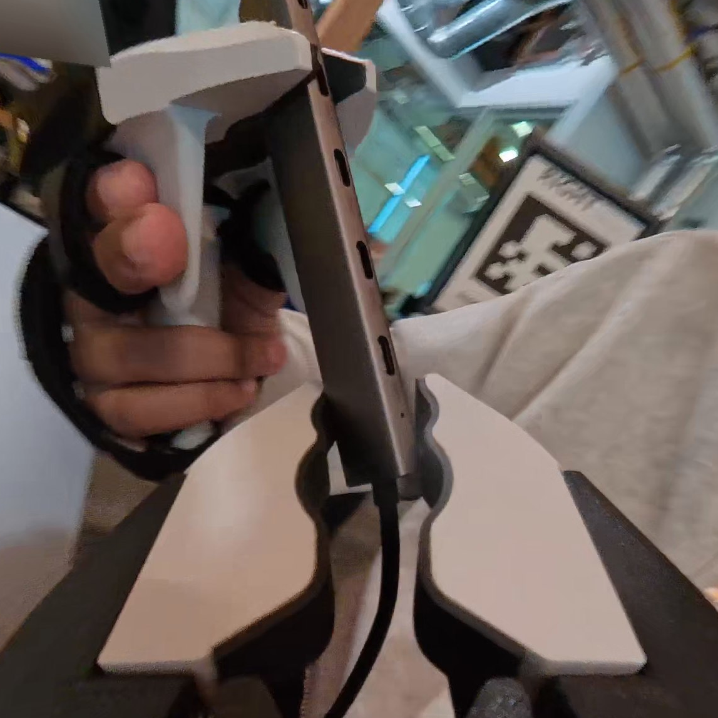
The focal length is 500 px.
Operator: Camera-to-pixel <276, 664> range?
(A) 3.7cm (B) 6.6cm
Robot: B
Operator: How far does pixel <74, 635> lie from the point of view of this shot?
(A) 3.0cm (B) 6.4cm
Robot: B
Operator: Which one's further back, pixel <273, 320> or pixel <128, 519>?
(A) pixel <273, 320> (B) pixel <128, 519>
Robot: A
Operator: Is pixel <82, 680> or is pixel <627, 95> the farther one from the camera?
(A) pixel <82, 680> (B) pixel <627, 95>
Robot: B
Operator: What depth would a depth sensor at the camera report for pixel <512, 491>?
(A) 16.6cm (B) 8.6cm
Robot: B
